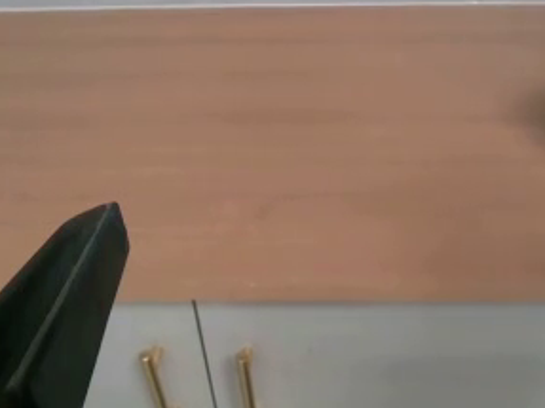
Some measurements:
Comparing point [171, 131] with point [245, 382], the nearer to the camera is point [245, 382].
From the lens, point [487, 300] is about 45.6 cm away.
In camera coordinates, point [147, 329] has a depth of 51.0 cm.
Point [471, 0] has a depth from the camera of 93.5 cm.
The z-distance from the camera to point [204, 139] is 65.0 cm.
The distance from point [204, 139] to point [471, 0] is 52.4 cm.
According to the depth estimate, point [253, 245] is 50.5 cm from the camera.
